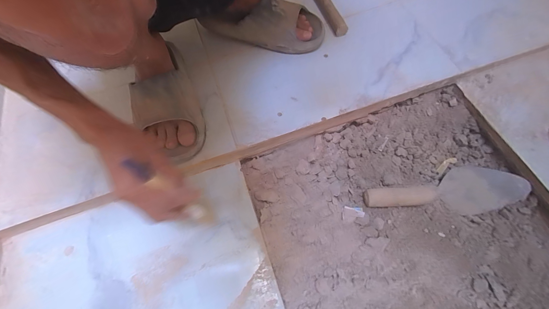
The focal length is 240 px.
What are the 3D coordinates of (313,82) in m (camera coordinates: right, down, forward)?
(0.084, -0.155, 0.517)

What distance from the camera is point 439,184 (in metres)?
0.470

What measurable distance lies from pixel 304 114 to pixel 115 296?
1.509 feet

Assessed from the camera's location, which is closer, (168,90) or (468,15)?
(168,90)

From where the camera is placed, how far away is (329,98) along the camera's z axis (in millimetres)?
488

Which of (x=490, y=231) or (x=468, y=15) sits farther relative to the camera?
(x=468, y=15)

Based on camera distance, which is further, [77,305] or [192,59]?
[192,59]

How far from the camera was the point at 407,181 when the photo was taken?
0.473 m

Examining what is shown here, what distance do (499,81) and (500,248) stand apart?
37.1 centimetres

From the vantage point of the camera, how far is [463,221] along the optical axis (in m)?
0.447

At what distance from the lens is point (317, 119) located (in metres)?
0.481

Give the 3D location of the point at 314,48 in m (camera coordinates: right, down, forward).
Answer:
(0.091, -0.244, 0.554)

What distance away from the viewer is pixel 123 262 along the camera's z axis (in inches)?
16.49

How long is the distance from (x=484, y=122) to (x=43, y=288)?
2.887 ft

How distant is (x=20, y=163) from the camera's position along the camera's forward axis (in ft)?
1.558

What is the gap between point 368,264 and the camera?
415mm

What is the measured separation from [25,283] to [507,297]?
2.654ft

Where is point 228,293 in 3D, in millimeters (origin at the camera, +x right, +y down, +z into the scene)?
(-75, 227, 392)

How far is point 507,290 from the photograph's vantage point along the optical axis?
392 mm

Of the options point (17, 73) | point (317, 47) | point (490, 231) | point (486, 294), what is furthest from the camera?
point (317, 47)

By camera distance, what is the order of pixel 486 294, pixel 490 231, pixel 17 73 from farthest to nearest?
pixel 490 231 → pixel 486 294 → pixel 17 73

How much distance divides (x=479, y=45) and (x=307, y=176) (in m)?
0.488

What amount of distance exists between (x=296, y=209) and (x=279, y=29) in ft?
1.250
